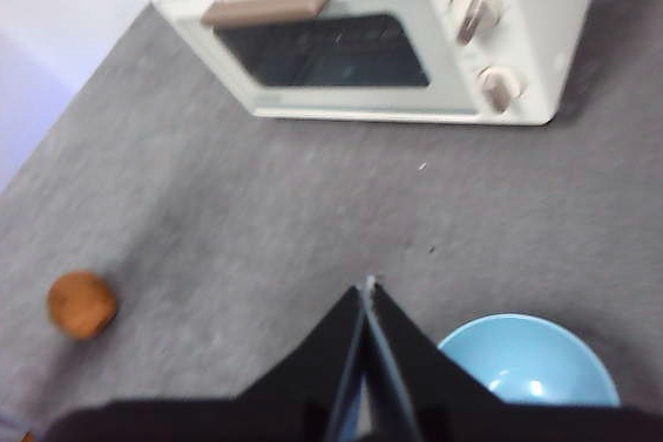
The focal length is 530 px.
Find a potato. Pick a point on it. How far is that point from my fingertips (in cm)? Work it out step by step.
Where the fingertips would meet: at (369, 297), depth: about 13.4 cm
Potato: at (82, 306), depth: about 54.4 cm
Forward = object depth - fingertip depth = 54.4 - 13.4 = 41.0 cm
Right of the fingertips: about -29.4 cm
Down from the fingertips: about 8.8 cm
Straight-line distance = sqrt(forward^2 + right^2 + down^2) = sqrt(41.0^2 + (-29.4)^2 + 8.8^2) = 51.2 cm
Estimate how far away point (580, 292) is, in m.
0.389
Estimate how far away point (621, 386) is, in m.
0.344
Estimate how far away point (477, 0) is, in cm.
36.3
